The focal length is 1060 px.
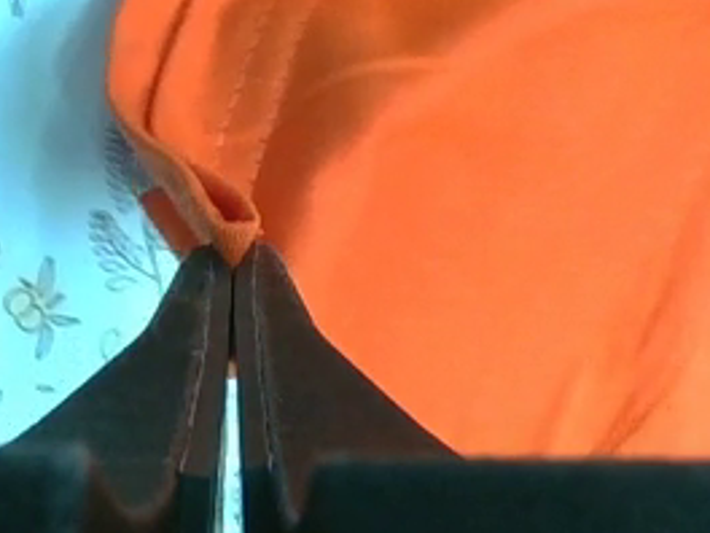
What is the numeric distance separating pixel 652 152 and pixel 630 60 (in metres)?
0.020

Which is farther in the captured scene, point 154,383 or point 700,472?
point 154,383

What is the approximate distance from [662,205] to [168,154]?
10.2 cm

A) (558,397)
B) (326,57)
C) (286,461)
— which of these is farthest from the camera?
(558,397)

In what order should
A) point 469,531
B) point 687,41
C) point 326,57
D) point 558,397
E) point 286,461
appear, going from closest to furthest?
1. point 469,531
2. point 286,461
3. point 326,57
4. point 687,41
5. point 558,397

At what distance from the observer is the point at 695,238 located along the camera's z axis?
218mm

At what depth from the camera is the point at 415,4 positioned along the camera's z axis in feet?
0.577

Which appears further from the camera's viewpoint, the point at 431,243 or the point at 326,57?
the point at 431,243

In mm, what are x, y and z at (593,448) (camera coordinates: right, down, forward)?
(49, 37, 234)

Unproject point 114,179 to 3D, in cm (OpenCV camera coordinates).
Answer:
(-4.2, -1.5, 18.0)

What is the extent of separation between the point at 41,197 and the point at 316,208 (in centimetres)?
4.7

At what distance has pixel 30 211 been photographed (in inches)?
6.97

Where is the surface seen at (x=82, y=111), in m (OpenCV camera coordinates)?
(-0.046, -0.026, 0.172)

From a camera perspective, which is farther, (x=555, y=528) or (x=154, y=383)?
(x=154, y=383)

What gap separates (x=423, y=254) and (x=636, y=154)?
45mm

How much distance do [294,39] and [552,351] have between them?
0.087m

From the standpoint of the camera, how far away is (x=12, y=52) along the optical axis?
164 millimetres

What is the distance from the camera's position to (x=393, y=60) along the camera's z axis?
0.176 m

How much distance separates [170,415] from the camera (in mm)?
87

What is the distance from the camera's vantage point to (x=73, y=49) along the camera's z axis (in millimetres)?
167

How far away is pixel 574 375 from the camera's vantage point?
224mm

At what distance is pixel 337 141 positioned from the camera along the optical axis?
17.8 centimetres

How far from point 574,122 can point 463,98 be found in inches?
0.95
